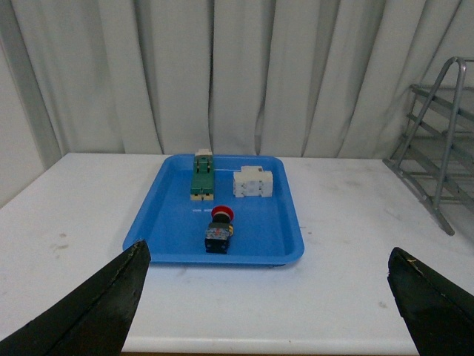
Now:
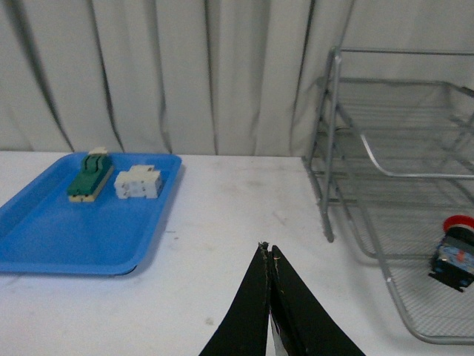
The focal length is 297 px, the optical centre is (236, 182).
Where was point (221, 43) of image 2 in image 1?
[216, 51]
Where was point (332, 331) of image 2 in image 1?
on the gripper
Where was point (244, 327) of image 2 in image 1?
on the gripper
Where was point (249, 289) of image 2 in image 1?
on the gripper
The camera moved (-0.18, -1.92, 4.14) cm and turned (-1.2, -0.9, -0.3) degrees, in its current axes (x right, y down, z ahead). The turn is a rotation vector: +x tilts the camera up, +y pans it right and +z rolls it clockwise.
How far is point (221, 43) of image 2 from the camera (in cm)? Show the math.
Same point in image 1: (216, 51)
Lens distortion: small
With the camera's turn undone = (216, 51) rotated by (1.2, 0.9, 0.3) degrees = (221, 44)
Disparity in y = 44 - 43 = 1 px, too small to triangulate
Estimated depth ≈ 54.7 cm
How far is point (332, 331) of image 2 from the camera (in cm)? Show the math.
Same point in image 1: it moves with the camera, so can't triangulate
Estimated depth ≈ 6.4 cm
